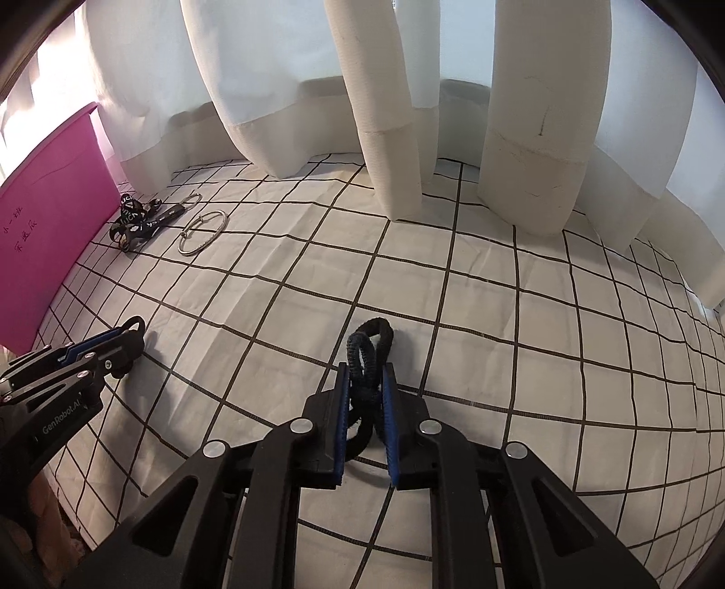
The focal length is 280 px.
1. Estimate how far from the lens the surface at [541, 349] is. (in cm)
13.2 centimeters
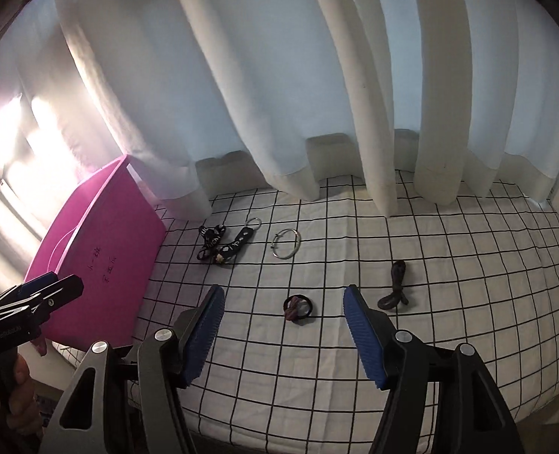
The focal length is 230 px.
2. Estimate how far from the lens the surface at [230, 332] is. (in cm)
28.3 centimeters
